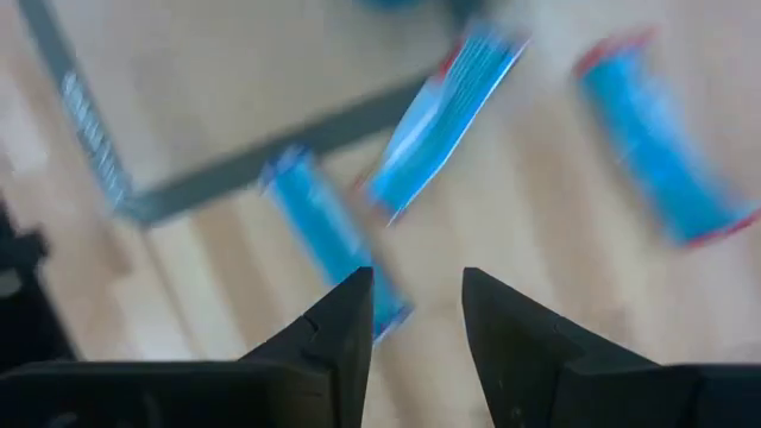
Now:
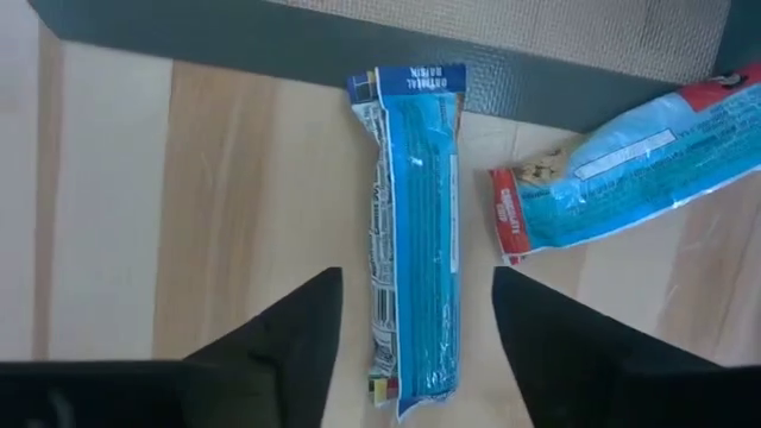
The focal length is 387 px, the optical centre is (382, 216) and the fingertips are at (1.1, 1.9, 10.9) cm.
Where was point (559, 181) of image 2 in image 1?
[383, 169]
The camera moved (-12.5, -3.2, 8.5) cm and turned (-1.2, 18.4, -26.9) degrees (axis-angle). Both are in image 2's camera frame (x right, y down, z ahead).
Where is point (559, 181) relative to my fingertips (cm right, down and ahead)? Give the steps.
Same point in image 1: (383, 169)
Lens distortion: small
With the camera's turn undone = (383, 169) rotated by (1.2, -18.4, 26.9) degrees = (284, 135)
Disparity in x = 284 − 559 = -275 px
Pixels from centre = 284 − 382 = -98 px
Depth = (focal length × move right − pixels from centre × move ahead) / disparity = (387 × (-12.5) − (-98) × 8.5) / (-275) = (-4837.5 − (-833)) / (-275) = -4004.5 / (-275) = 14.6 cm
Right of the camera = (x − centre x) × depth / focal length = (559 − 382) × 14.6 / 387 = 6.7 cm
Down from the camera = (y − centre y) × depth / focal length = (181 − 216) × 14.6 / 387 = -1.3 cm
From the fingertips = (right, down, depth) − fingertips = (6.7, -1.3, 14.6) − (1.1, 1.9, 10.9) = (5.6, -3.2, 3.7) cm
Would closing now pinch that exact spot? no
